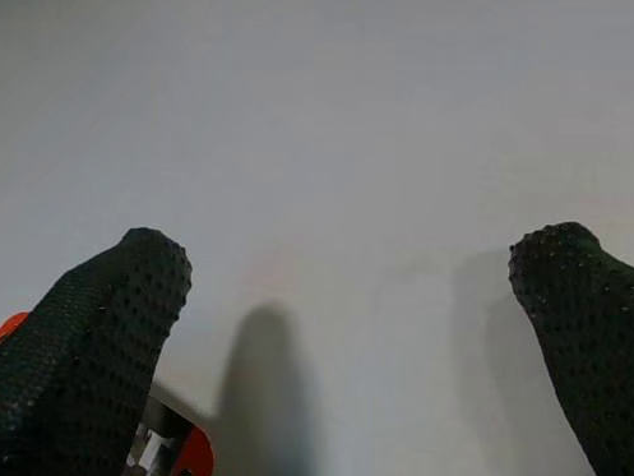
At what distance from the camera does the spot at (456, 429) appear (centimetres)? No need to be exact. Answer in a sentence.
The distance from the camera to the spot at (456, 429) is 10 centimetres.

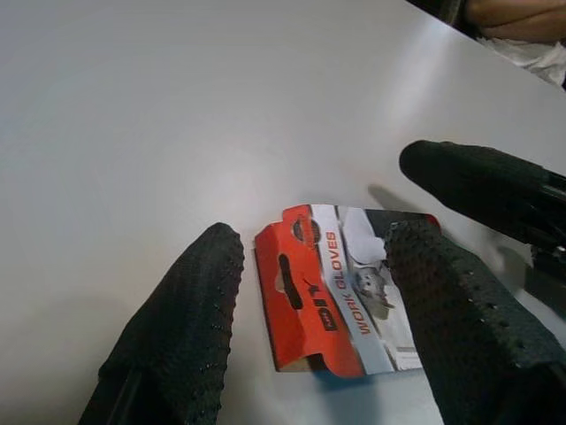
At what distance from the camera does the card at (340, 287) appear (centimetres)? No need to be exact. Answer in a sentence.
The distance from the camera to the card at (340, 287) is 14 centimetres.

